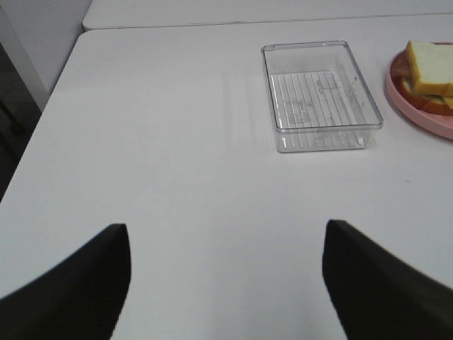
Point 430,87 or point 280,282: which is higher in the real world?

Point 430,87

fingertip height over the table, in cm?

~24.5 cm

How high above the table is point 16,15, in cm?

~11.8 cm

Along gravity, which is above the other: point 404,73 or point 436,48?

Point 436,48

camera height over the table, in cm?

~35.8 cm

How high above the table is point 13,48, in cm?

~7.9 cm

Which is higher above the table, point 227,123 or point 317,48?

Point 317,48

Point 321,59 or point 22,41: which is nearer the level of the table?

Point 321,59

